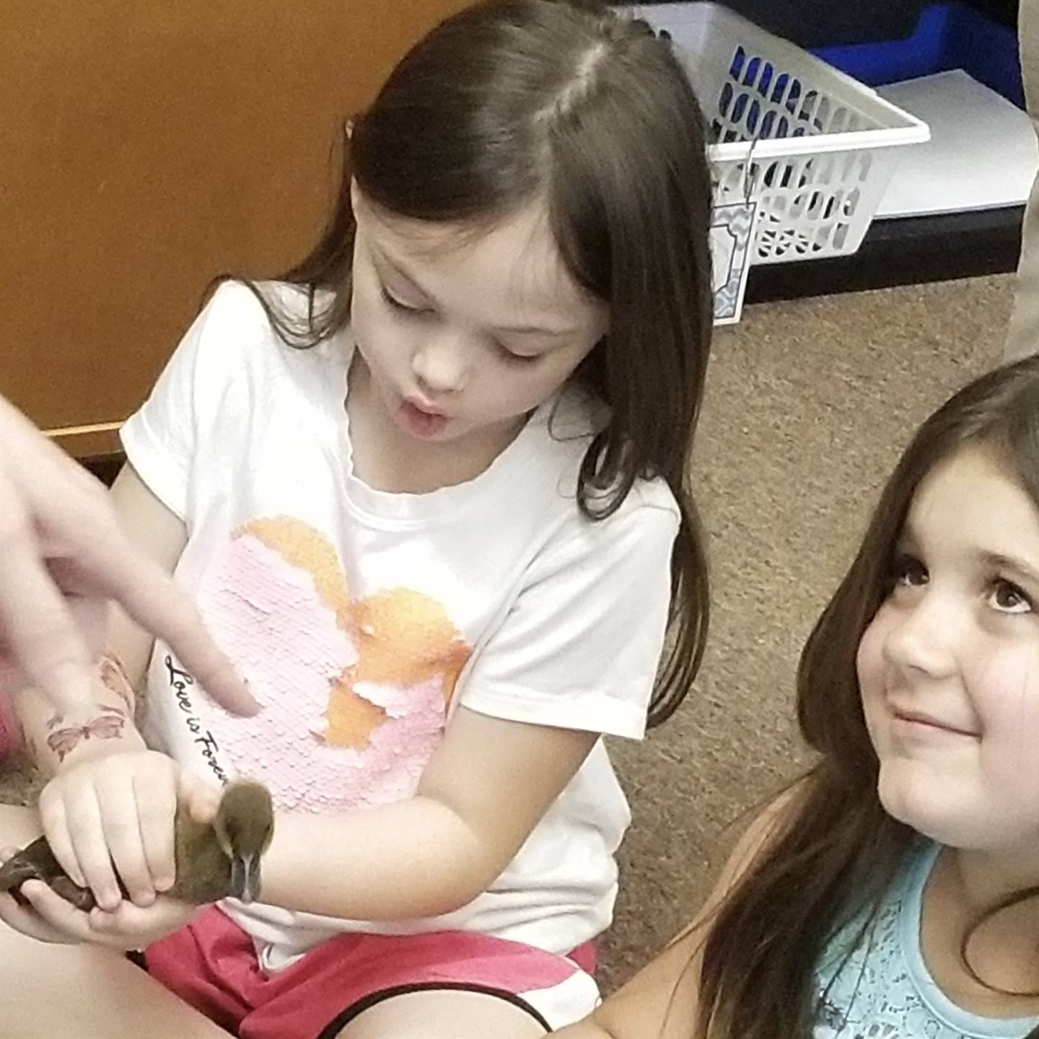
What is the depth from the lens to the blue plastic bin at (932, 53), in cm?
227.7
